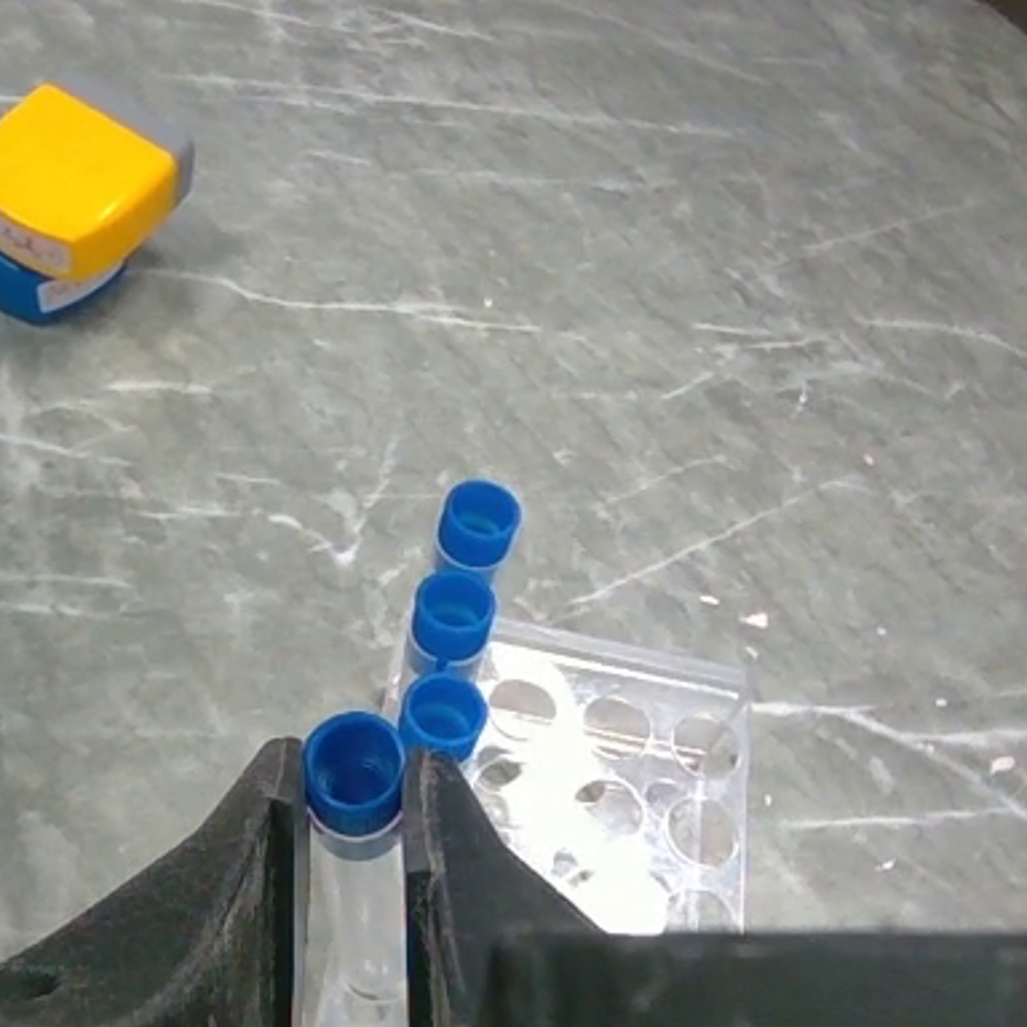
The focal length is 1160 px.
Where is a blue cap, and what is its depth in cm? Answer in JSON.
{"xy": [351, 750], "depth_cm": 14.0}
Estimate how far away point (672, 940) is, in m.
0.04
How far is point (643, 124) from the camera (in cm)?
40.4
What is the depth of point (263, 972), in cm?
9.8
